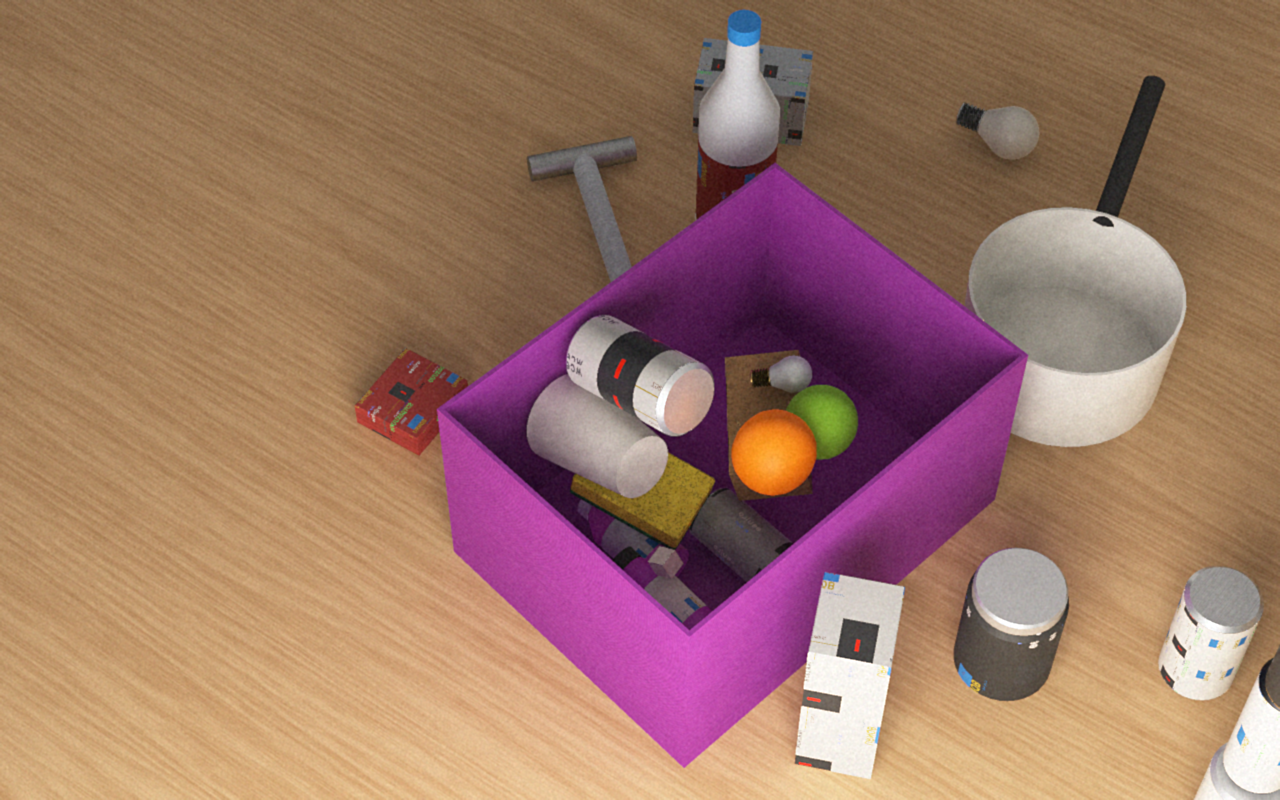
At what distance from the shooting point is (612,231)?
224.9 centimetres

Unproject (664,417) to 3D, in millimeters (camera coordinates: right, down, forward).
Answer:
(20, 14, 1871)

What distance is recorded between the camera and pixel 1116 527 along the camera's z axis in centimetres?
207.3

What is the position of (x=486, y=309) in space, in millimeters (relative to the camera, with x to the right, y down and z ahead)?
(-151, -89, 2222)

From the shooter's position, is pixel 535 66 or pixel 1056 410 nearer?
pixel 1056 410

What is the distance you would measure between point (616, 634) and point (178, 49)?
93.4cm

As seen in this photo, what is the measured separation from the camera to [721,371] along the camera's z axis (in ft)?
7.133

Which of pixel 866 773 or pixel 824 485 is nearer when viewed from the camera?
pixel 866 773

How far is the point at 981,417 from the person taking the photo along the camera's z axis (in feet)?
6.315

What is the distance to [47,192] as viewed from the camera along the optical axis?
2.311 metres

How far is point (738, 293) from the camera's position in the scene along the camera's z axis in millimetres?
2141

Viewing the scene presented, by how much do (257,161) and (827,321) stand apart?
632 millimetres

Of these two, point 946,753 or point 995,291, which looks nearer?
point 946,753

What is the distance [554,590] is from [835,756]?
274 millimetres

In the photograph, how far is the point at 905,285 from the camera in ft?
6.522

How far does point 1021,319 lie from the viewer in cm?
221.1

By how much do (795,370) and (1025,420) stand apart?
0.264 metres
